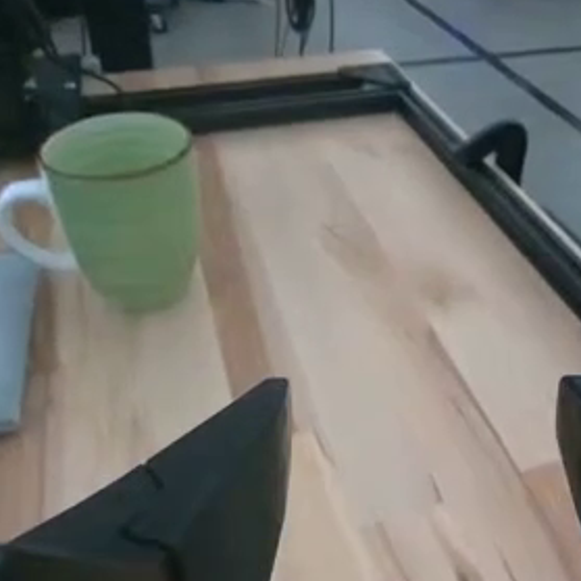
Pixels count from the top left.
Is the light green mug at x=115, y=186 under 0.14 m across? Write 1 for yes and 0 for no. 1
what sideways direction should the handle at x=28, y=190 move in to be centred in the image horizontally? right
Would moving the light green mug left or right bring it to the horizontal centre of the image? right
